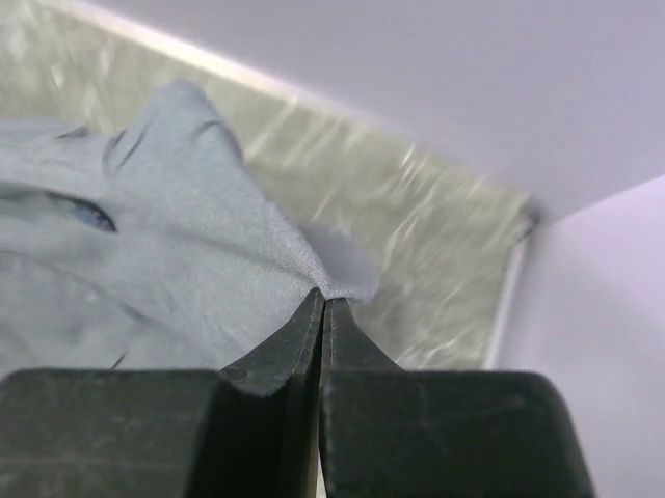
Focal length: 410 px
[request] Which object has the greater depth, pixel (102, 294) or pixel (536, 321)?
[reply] Pixel (536, 321)
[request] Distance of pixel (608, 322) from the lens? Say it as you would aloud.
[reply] Thirty-eight centimetres
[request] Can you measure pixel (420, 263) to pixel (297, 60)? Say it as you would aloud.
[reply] Twenty-eight centimetres
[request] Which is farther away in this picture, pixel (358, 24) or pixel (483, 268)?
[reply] Pixel (483, 268)
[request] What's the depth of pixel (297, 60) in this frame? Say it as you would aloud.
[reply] Forty-six centimetres
